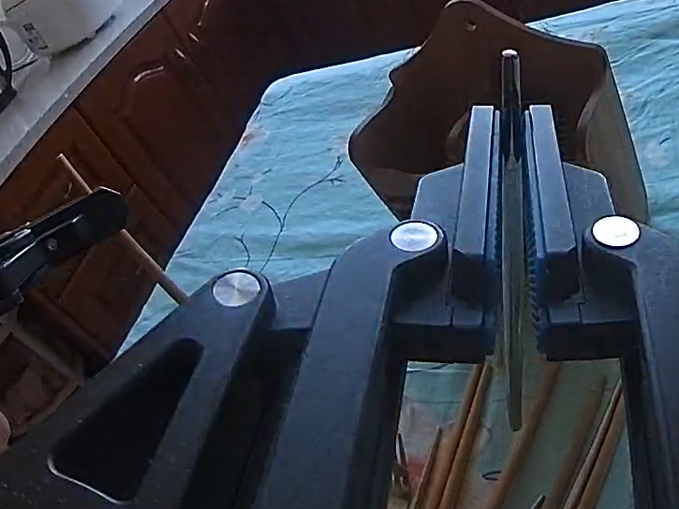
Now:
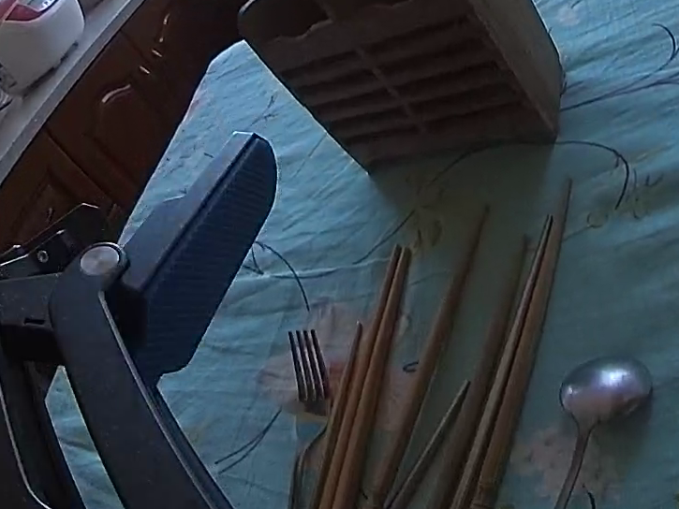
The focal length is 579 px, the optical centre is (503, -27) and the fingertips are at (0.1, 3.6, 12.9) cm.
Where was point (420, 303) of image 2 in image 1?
[500, 419]
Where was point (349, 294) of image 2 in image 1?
[428, 397]
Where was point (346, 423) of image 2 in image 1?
out of view
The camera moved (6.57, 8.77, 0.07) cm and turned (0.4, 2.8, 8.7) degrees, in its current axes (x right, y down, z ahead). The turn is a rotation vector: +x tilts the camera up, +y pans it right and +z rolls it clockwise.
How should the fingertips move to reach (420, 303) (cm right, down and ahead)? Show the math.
In image 1: (500, 419)
Lens distortion: too large to triangulate
Depth ≈ 25.1 cm
Right of the camera ≈ -4.1 cm
Down from the camera ≈ 16.4 cm
Offset = (right, down, depth) − fingertips = (-4.1, 16.4, 25.1) − (0.1, 3.6, 12.9) = (-4.2, 12.8, 12.2) cm
If I closed now, would that point be between the fingertips? no
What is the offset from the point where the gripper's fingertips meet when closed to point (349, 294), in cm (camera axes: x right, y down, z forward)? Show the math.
In image 1: (428, 397)
Lens distortion: too large to triangulate
Depth ≈ 27.4 cm
Right of the camera ≈ -8.4 cm
Down from the camera ≈ 17.6 cm
Offset = (right, down, depth) − fingertips = (-8.4, 17.6, 27.4) − (0.1, 3.6, 12.9) = (-8.5, 14.0, 14.5) cm
If I closed now, would that point be between the fingertips? no
